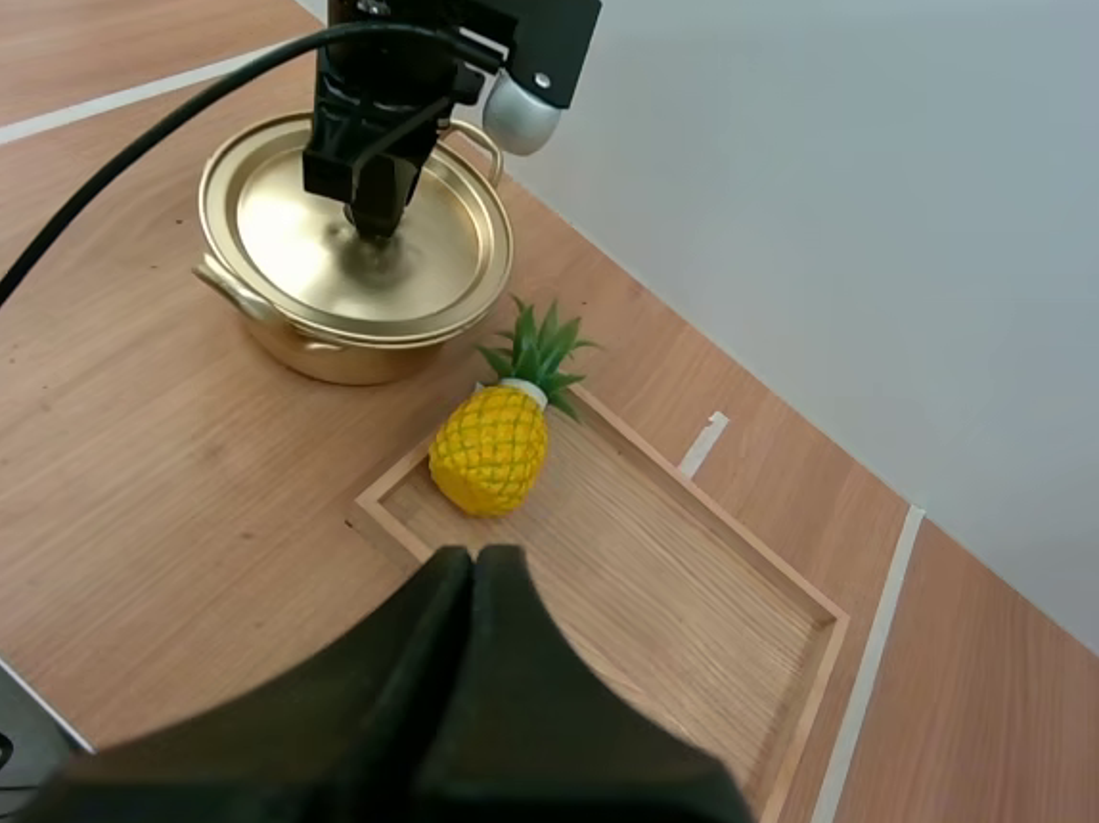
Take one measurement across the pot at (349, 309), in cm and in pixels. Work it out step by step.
True size ≈ 16.5 cm
Edge pixels: (207, 242), (511, 258)
Size in the image = √((511 − 207)² + (258 − 242)²) = 304 px
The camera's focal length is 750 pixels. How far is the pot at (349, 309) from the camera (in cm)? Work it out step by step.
Depth = focal length × true size ÷ size in the image = 750 × 16.5 ÷ 304 = 40.7 cm
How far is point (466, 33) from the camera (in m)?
0.289
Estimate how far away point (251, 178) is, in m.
0.405
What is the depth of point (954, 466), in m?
0.531
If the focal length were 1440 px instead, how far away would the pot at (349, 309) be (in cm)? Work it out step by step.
Depth = focal length × true size ÷ size in the image = 1440 × 16.5 ÷ 304 = 78.2 cm
